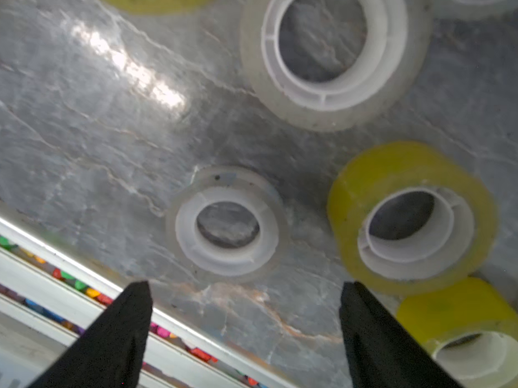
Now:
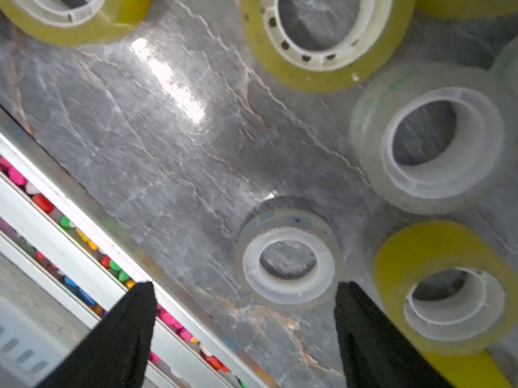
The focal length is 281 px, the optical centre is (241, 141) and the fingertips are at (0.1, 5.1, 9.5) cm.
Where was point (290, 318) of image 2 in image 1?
[256, 289]
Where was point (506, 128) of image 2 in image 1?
out of view
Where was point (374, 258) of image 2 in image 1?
[325, 203]
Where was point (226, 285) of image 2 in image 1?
[178, 269]
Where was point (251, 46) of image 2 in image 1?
out of view
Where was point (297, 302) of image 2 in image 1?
[251, 269]
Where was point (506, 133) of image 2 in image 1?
out of view
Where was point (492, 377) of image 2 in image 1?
[489, 306]
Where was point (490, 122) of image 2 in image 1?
out of view
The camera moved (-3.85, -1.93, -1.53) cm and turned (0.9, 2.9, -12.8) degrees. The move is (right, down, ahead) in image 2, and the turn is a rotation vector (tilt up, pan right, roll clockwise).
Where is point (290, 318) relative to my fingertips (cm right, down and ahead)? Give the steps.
In image 1: (256, 289)
Lens distortion: small
Corrected for the turn = (256, 289) rotated by (-0.9, -2.9, 12.8) degrees = (208, 293)
Parallax in x = 208 - 290 = -82 px
Pixels from centre = 208 - 241 = -33 px
Depth = (focal length * move right - pixels from centre * move ahead) / parallax = (281 * (-3.85) - (-33) * (-1.53)) / (-82) = (-1081.85 - 50.49) / (-82) = -1132.34 / (-82) = 13.8 cm
Right of the camera ≈ 2.4 cm
Down from the camera ≈ 8.1 cm
From the fingertips = (right, down, depth) - fingertips = (2.4, 8.1, 13.8) - (0.1, 5.1, 9.5) = (2.3, 3.0, 4.3) cm
Is that point where the fingertips would close? no
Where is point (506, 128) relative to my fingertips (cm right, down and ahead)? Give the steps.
In image 1: out of view, so can't triangulate
Estimated depth ≈ 8.6 cm
Right of the camera = (x - centre x) * depth / focal length = (506 - 241) * 8.6 / 281 = 8.1 cm
Down from the camera = (y - centre y) * depth / focal length = (128 - 141) * 8.6 / 281 = -0.4 cm
From the fingertips = (right, down, depth) - fingertips = (8.1, -0.4, 8.6) - (0.1, 5.1, 9.5) = (8.0, -5.5, -0.9) cm
Is that point where the fingertips would close? no
